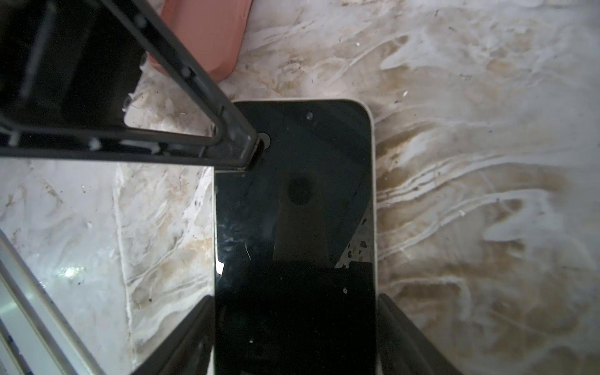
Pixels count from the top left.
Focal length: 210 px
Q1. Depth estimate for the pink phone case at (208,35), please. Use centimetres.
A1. 16

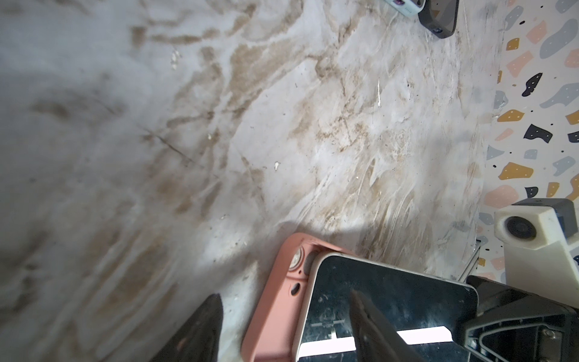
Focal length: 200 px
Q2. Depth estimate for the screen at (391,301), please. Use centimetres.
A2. 14

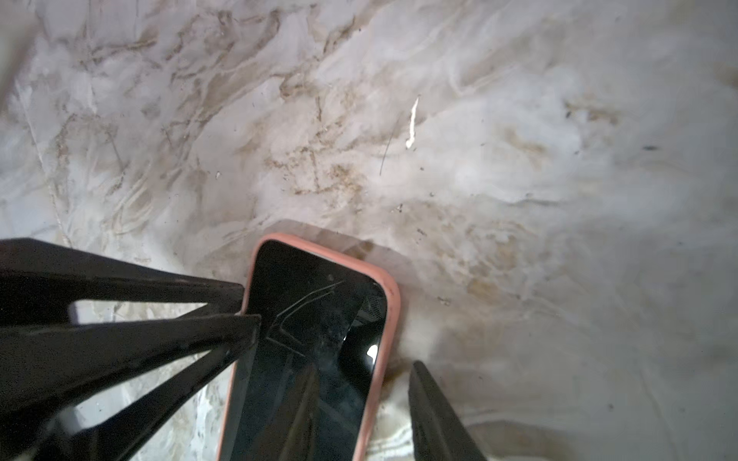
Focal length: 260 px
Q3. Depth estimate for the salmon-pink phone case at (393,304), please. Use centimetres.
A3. 10

